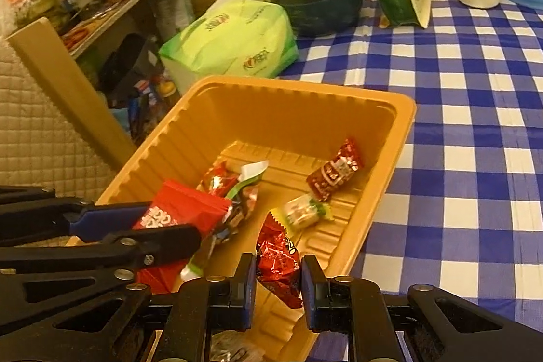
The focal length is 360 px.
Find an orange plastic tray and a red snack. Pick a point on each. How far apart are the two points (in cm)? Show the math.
Orange plastic tray: pixel (293, 125), depth ≈ 31.5 cm
Red snack: pixel (325, 179), depth ≈ 28.8 cm
Offset in the image plane ≈ 5.4 cm
Depth offset = 31.5 - 28.8 = 2.7 cm
Total distance = √(offset in the image plane² + depth offset²) = √(5.4² + 2.7²) = 6.0 cm
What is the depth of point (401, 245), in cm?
25.0
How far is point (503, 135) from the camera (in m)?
0.279
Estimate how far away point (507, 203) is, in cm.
24.0
